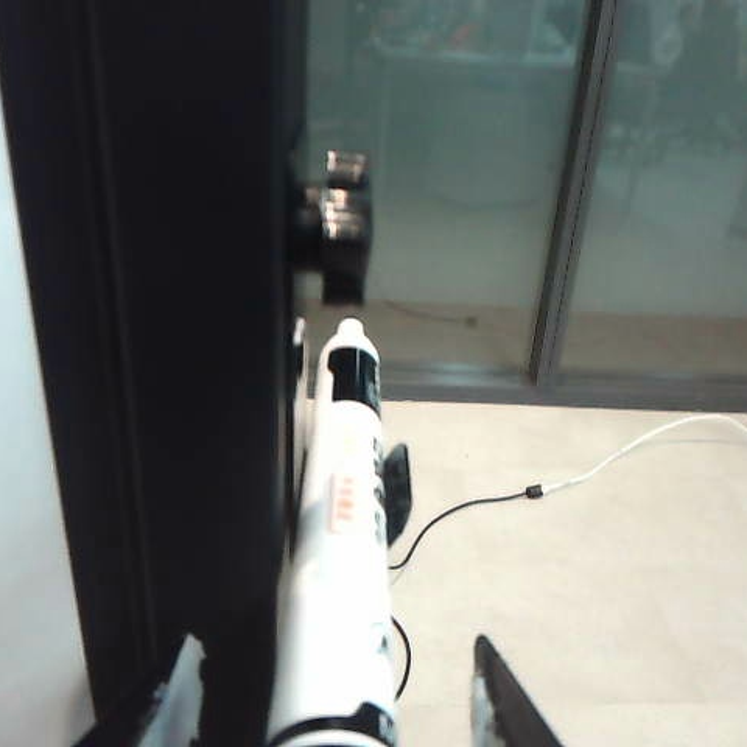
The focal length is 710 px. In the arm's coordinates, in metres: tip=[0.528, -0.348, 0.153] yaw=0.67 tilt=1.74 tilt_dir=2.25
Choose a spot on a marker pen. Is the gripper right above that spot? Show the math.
Marker pen: pixel (336, 529)
Going straight down, the gripper lands at: (336, 646)
Offset right in the image: about -0.003 m
Offset up in the image: about 0.017 m
Image right, in the arm's axes = (cos(yaw), sin(yaw)) = (cos(0.67), sin(0.67)) = (0.784, 0.621)
Image up, in the arm's axes = (-sin(yaw), cos(yaw)) = (-0.621, 0.784)
Move = offset right * image right + offset up * image up = -0.003 * (0.784, 0.621) + 0.017 * (-0.621, 0.784) = (-0.013, 0.011) m
New position = tip + move = (0.528, -0.348) + (-0.013, 0.011) = (0.515, -0.337) m
Length of the move = sqrt((-0.013)^2 + 0.011^2) = 0.017 m
Lined up (within 0.02 m)? 0.017 < 0.02, so yes
